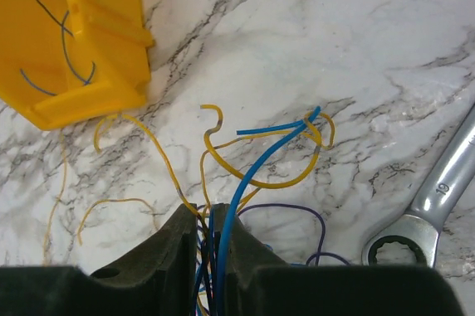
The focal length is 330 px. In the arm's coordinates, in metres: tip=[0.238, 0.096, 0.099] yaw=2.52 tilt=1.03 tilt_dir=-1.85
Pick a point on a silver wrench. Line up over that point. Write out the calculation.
Silver wrench: pixel (417, 230)
Spot straight below the gripper: (271, 204)
Offset right in the picture ≈ 0.085 m
Offset up in the picture ≈ -0.013 m
Picture right, in the arm's axes = (cos(yaw), sin(yaw)) = (cos(2.52), sin(2.52)) = (-0.813, 0.582)
Picture up, in the arm's axes = (-sin(yaw), cos(yaw)) = (-0.582, -0.813)
Move = offset right × picture right + offset up × picture up = 0.085 × (-0.813, 0.582) + (-0.013) × (-0.582, -0.813) = (-0.062, 0.060) m
New position = tip + move = (0.238, 0.096) + (-0.062, 0.060) = (0.176, 0.156) m
Length of the move = √((-0.062)² + 0.060²) = 0.086 m
Lined up before moving (within 0.02 m)? 0.086 ≥ 0.02, so no
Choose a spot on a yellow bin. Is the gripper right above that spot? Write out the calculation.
Yellow bin: pixel (22, 55)
Spot straight below the gripper: (271, 204)
Offset right in the picture ≈ -0.201 m
Offset up in the picture ≈ 0.128 m
Picture right, in the arm's axes = (cos(yaw), sin(yaw)) = (cos(2.52), sin(2.52)) = (-0.813, 0.582)
Picture up, in the arm's axes = (-sin(yaw), cos(yaw)) = (-0.582, -0.813)
Move = offset right × picture right + offset up × picture up = -0.201 × (-0.813, 0.582) + 0.128 × (-0.582, -0.813) = (0.089, -0.221) m
New position = tip + move = (0.238, 0.096) + (0.089, -0.221) = (0.327, -0.125) m
Length of the move = √(0.089² + (-0.221)²) = 0.238 m
Lined up (within 0.02 m)? 0.238 ≥ 0.02, so no
